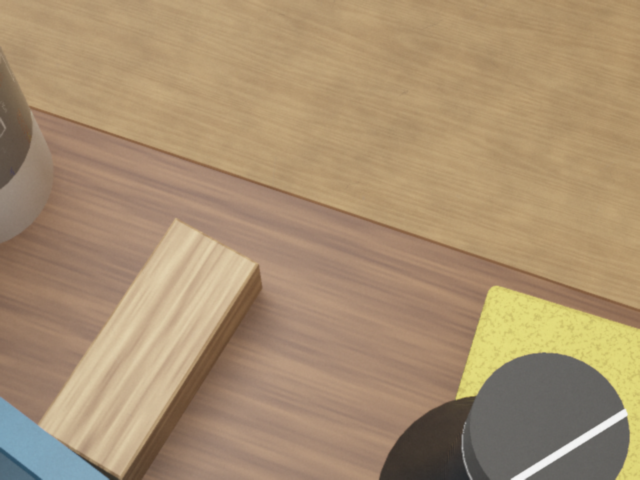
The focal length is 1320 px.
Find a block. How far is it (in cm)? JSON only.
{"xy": [153, 353], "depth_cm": 46.4}
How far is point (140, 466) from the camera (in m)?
0.464
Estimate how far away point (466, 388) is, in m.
0.463
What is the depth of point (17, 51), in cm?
122.3
